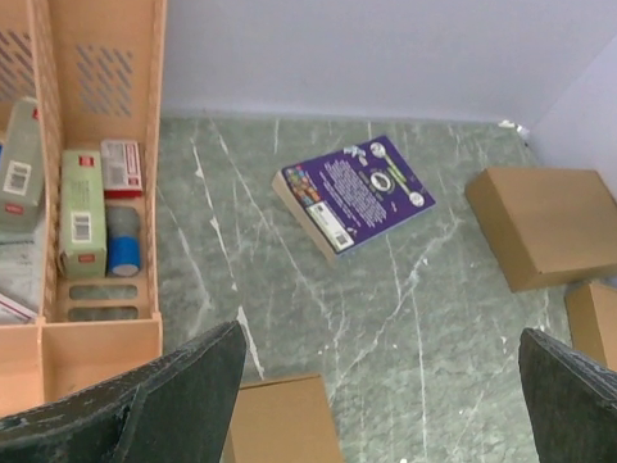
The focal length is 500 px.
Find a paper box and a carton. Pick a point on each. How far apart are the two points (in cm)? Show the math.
Paper box: at (556, 228), depth: about 74.0 cm
Carton: at (82, 239), depth: about 44.1 cm
Offset in the image plane: about 52.1 cm
Depth offset = 74.0 - 44.1 = 29.9 cm
Straight-line distance = sqrt(offset in the image plane^2 + depth offset^2) = sqrt(52.1^2 + 29.9^2) = 60.1 cm
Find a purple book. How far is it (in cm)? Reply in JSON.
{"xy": [362, 190], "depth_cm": 67.0}
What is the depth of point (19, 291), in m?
0.440
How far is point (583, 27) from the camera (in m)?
0.783
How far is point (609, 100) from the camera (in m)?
0.845
